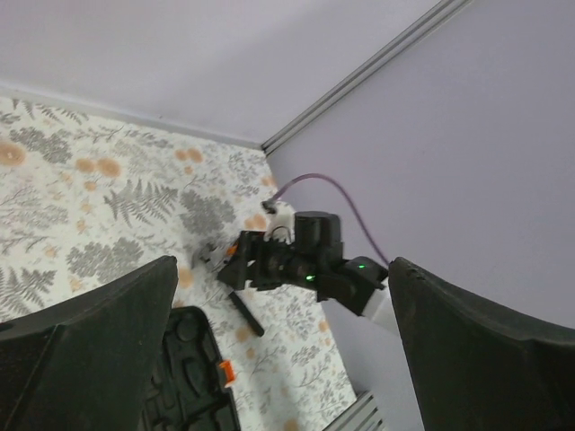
Operator: please estimate depth for the spot at column 280, row 32
Robot: 662mm.
Operator: What distance separates the spot at column 267, row 278 from the camera?
Robot: 582mm.
Operator: Where along the depth axis is the spot at column 120, row 204, counting from the camera?
Robot: 608mm.
